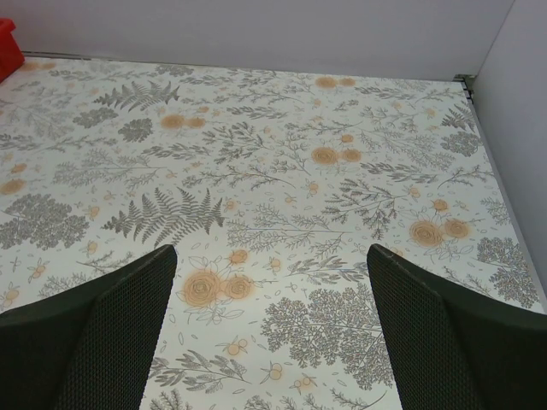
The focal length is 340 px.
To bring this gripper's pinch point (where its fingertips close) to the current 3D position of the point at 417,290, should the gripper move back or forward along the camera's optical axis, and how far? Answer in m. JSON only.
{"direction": "back", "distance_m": 0.052}

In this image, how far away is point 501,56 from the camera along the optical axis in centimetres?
55.8

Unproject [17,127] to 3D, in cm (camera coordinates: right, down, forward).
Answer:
(-43.2, -13.7, 55.9)

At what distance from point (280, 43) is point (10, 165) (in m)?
0.504

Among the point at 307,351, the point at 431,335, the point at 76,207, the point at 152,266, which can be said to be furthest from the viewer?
the point at 76,207

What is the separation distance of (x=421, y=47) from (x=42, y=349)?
0.715 meters

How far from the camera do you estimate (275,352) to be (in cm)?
33.2

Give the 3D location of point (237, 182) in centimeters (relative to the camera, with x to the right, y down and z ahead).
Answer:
(-5.2, -3.7, 47.4)

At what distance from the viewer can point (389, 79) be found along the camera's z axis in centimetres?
63.7

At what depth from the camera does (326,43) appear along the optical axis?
633 millimetres

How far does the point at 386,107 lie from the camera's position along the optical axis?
580mm

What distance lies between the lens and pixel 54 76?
2.162ft

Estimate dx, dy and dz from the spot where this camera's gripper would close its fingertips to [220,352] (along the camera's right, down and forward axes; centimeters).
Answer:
(-5.2, 12.4, 18.3)

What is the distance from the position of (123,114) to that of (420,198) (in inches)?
19.59

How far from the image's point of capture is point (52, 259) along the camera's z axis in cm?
40.0

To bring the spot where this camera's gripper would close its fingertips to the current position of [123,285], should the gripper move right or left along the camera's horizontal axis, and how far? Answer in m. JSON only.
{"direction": "left", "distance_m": 0.043}

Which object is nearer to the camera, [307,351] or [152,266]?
[152,266]

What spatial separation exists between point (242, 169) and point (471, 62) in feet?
1.616

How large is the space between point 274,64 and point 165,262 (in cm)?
63.1

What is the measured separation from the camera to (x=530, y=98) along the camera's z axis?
1.552 feet

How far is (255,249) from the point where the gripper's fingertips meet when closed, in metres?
0.259

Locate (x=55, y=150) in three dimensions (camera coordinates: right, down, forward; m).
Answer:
(-0.342, -0.091, 0.521)

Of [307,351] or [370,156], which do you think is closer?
[307,351]

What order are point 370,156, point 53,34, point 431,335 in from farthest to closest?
point 53,34 > point 370,156 > point 431,335

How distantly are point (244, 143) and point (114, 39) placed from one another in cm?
41.2

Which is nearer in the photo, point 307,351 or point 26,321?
point 26,321

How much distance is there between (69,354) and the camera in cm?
7.3
